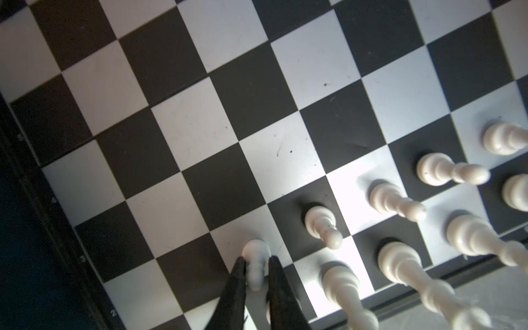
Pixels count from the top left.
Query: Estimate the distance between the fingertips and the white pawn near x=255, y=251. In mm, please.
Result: 7
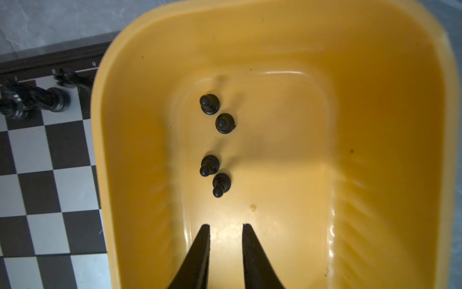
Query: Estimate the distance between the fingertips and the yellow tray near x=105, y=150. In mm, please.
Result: 77
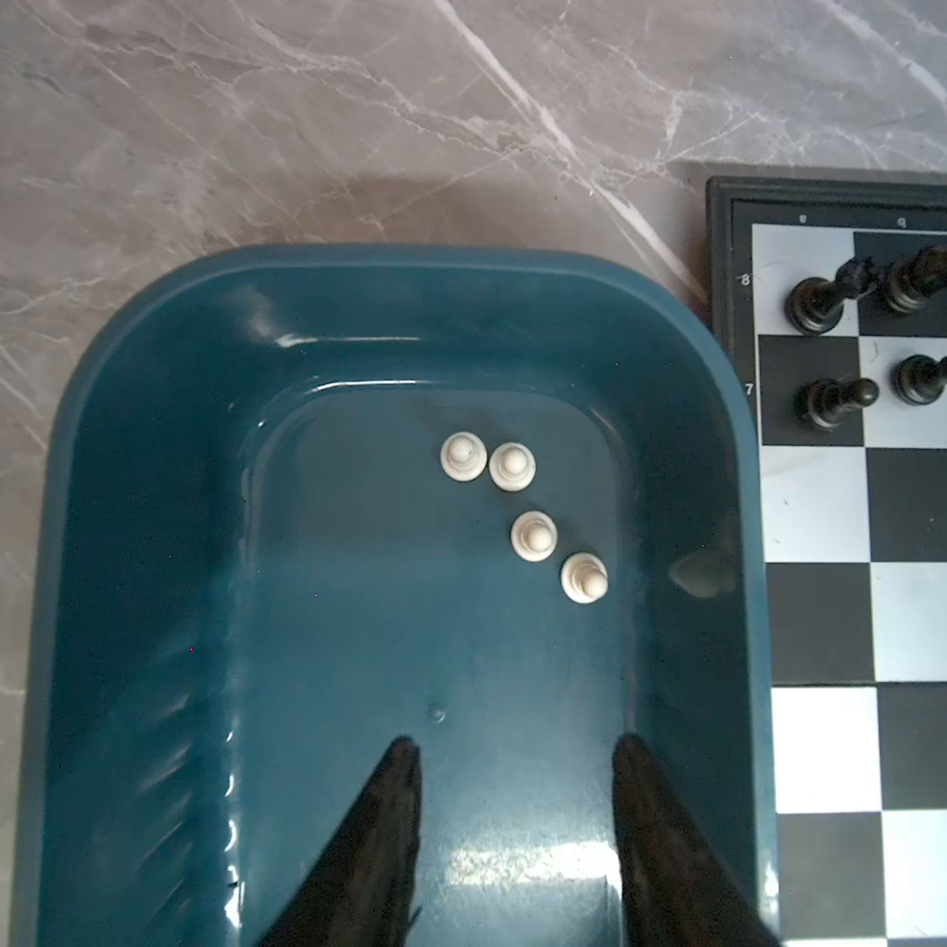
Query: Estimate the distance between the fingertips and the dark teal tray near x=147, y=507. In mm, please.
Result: 116
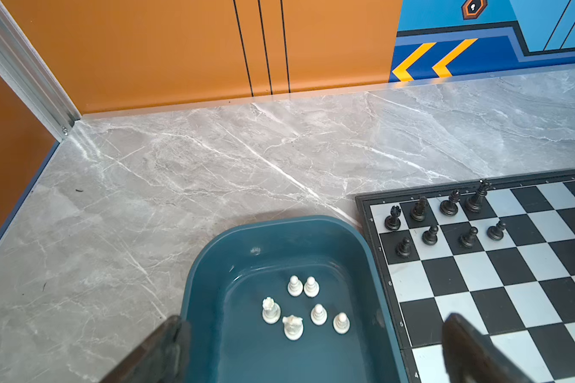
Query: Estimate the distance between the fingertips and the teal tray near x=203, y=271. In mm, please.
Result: 201
